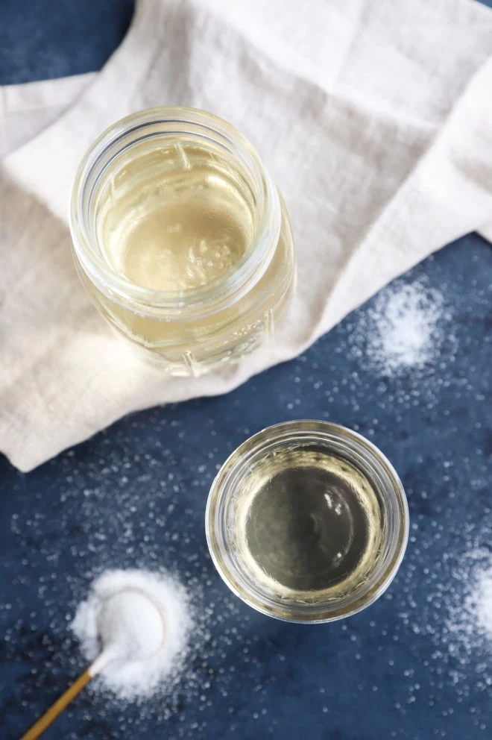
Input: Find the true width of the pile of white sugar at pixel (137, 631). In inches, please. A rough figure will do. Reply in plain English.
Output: Maybe 2 inches.
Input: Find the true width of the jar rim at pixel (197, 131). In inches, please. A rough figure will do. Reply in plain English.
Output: Close to 3 inches.
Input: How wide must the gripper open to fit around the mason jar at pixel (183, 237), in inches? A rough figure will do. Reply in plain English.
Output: The mason jar at pixel (183, 237): about 3 inches.
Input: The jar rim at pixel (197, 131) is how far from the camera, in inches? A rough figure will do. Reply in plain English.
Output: 20 inches or so.
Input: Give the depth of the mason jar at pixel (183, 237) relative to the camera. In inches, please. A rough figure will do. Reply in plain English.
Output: Roughly 20 inches from the viewpoint.
